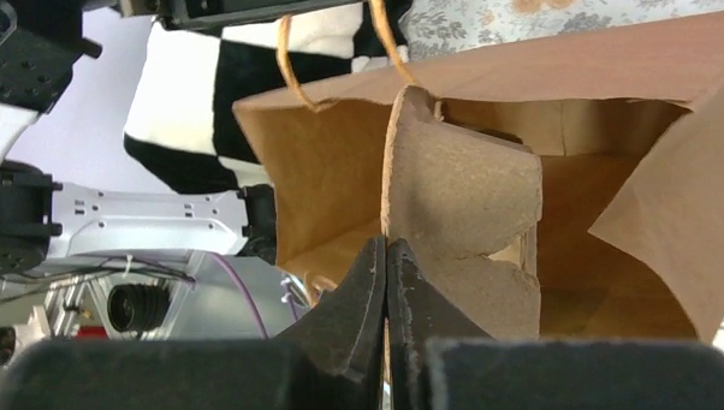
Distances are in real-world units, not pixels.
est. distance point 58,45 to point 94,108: 541 mm
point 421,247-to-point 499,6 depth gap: 442 mm
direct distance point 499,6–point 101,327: 1218 mm
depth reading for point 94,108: 790 mm
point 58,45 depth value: 300 mm
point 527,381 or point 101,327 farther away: Point 101,327
